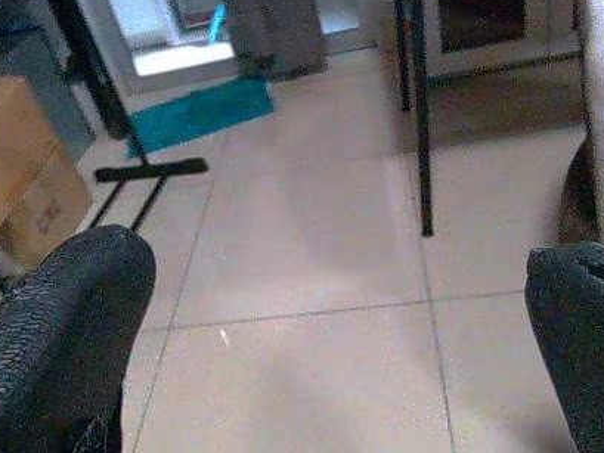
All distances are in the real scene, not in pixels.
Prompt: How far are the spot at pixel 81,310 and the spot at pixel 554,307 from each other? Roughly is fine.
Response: 7 cm

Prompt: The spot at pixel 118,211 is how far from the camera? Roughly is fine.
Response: 156 cm

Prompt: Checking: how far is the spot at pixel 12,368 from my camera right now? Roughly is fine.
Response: 6 cm

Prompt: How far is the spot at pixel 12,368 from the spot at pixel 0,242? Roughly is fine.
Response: 143 cm

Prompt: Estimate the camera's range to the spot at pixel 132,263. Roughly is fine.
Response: 9 cm

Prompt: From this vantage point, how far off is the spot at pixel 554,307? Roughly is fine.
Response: 9 cm

